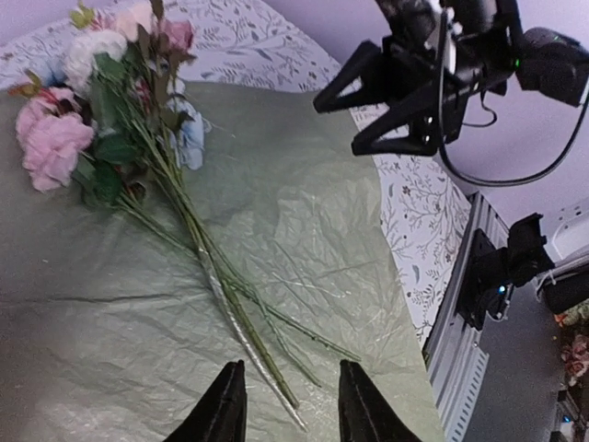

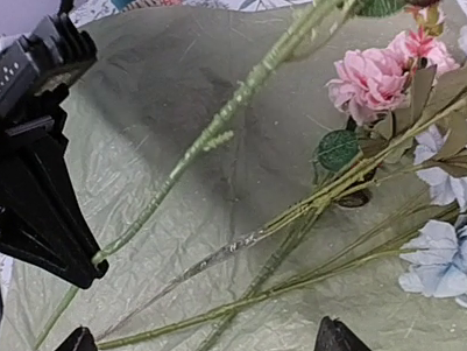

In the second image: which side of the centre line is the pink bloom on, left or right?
Right.
